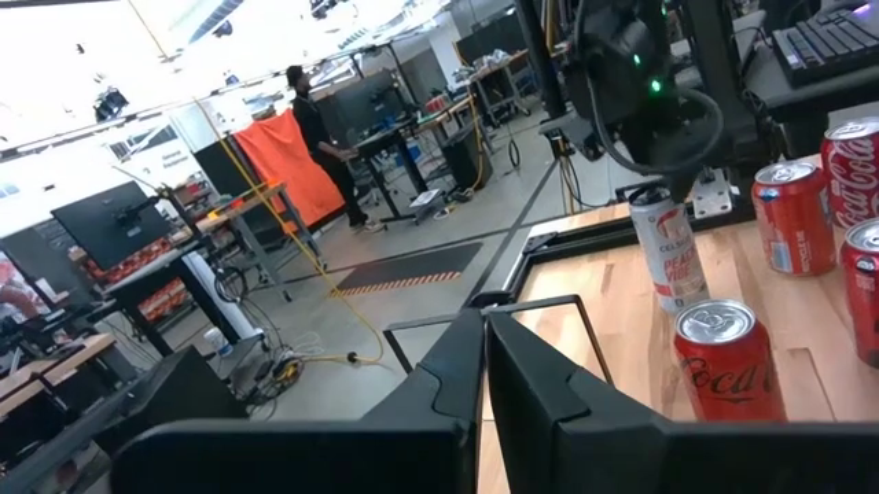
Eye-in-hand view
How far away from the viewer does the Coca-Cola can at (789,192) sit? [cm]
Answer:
47.0 centimeters.
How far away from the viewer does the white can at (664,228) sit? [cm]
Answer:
49.4 centimeters.
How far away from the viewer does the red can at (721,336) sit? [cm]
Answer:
32.3 centimeters.
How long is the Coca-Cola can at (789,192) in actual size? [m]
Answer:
0.128 meters.
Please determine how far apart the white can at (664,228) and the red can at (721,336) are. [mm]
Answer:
197 millimeters.
